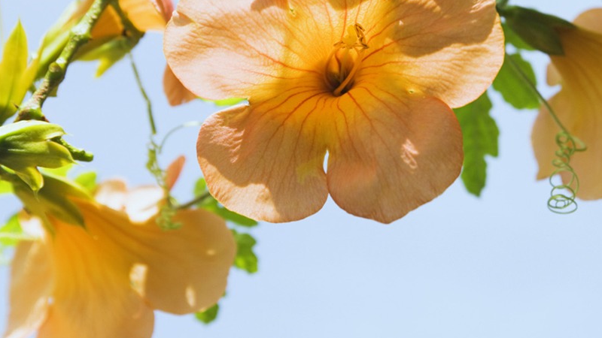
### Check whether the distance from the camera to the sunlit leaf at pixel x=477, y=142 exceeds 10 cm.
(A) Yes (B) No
(A)

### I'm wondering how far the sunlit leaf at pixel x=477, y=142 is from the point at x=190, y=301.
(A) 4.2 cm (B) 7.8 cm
(B)

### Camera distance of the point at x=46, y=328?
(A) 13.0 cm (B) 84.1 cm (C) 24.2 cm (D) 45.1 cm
(C)

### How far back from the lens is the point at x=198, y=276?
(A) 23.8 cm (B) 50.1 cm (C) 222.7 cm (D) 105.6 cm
(A)

